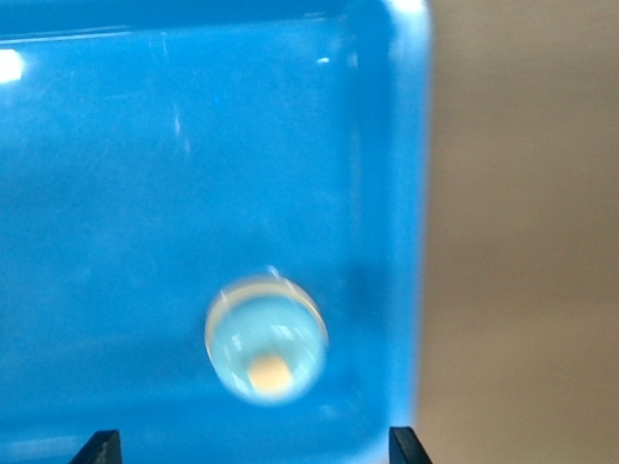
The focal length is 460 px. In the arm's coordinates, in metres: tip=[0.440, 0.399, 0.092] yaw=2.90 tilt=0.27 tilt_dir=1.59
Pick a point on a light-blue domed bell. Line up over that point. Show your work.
Light-blue domed bell: pixel (264, 340)
Where the gripper would land: (252, 352)
Error right in the picture ≈ 0.006 m
Error up in the picture ≈ 0.004 m
Picture right, in the arm's axes = (cos(yaw), sin(yaw)) = (cos(2.90), sin(2.90)) = (-0.971, 0.239)
Picture up, in the arm's axes = (-sin(yaw), cos(yaw)) = (-0.239, -0.971)
Move = error right * picture right + error up * picture up = 0.006 * (-0.971, 0.239) + 0.004 * (-0.239, -0.971) = (-0.007, -0.002) m
New position = tip + move = (0.440, 0.399) + (-0.007, -0.002) = (0.433, 0.397) m
Length of the move = sqrt((-0.007)^2 + (-0.002)^2) = 0.007 m
Lined up already (within 0.02 m)? 0.007 < 0.02, so yes
